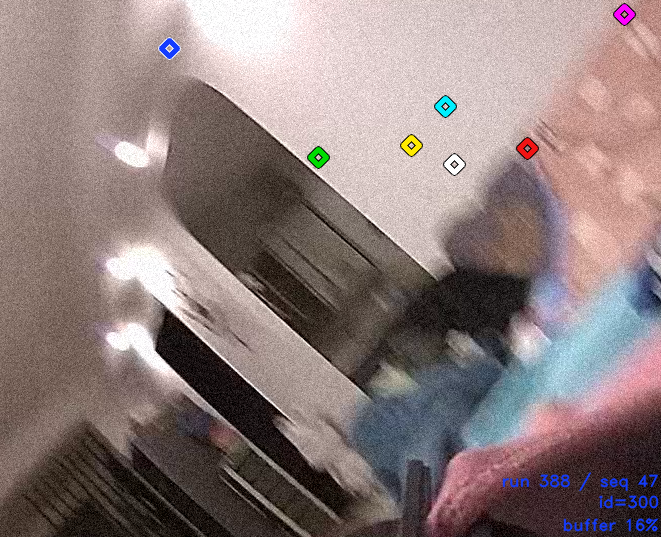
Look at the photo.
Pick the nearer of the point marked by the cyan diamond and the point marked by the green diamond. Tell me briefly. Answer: Closer: the point marked by the cyan diamond
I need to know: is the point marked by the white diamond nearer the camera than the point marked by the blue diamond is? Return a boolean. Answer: True
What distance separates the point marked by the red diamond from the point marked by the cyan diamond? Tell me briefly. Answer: That's roughly 0.37 m.
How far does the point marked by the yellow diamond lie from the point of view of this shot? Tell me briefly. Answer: Looks like 2.13 m.
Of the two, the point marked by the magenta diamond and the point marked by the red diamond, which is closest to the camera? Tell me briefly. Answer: Going with the point marked by the magenta diamond.
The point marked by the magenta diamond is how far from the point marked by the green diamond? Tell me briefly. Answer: roughly 1.40 m
